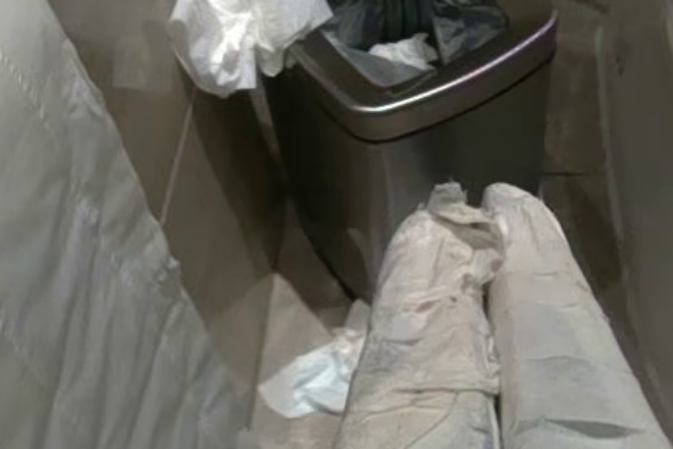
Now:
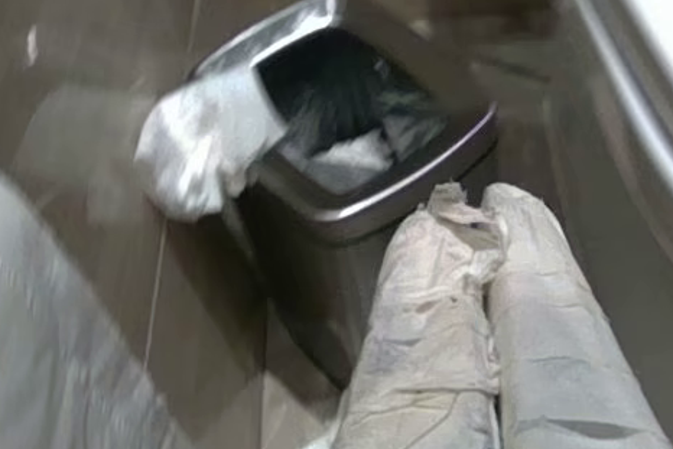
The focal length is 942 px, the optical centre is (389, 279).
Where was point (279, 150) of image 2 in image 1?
[322, 34]
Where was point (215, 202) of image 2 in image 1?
[249, 80]
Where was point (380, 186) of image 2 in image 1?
[423, 87]
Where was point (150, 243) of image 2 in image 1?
[176, 112]
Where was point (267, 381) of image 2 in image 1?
[277, 283]
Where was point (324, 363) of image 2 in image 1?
[338, 270]
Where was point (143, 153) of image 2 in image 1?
[178, 19]
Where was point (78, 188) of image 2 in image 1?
[106, 48]
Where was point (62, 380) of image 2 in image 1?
[70, 215]
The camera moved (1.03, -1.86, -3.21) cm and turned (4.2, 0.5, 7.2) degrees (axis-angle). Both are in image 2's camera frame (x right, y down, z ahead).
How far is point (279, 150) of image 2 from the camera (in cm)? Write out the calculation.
Match in image 1: (322, 34)
Lens distortion: small
Corrected for the turn = (322, 34) rotated by (-4.2, -0.5, -7.2) degrees = (289, 117)
Parallax in y = 117 - 150 = -33 px
Pixels from centre = 117 - 279 = -162 px
Depth = (focal length * move down - pixels from centre * move ahead) / parallax = (942 * (-1.86) - (-162) * (-3.21)) / (-33) = (-1752.12 - 520.02) / (-33) = -2272.14 / (-33) = 68.9 cm
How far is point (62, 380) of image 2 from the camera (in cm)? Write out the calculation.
Match in image 1: (70, 215)
Lens distortion: small
Corrected for the turn = (70, 215) rotated by (-4.2, -0.5, -7.2) degrees = (60, 325)
Parallax in y = 325 - 380 = -55 px
Pixels from centre = 325 - 279 = 46 px
Depth = (focal length * move down - pixels from centre * move ahead) / parallax = (942 * (-1.86) - 46 * (-3.21)) / (-55) = (-1752.12 - (-147.66)) / (-55) = -1604.46 / (-55) = 29.2 cm
